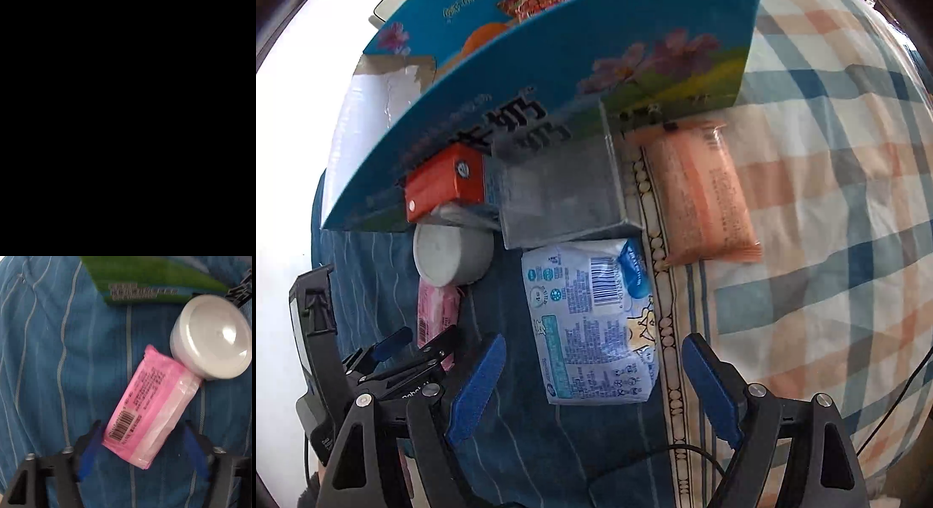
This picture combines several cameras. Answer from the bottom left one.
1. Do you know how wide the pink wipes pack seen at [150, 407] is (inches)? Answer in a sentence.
The pink wipes pack seen at [150, 407] measures 1.8 in across.
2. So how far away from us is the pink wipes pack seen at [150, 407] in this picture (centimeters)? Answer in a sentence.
The camera is separated from the pink wipes pack seen at [150, 407] by 10.4 cm.
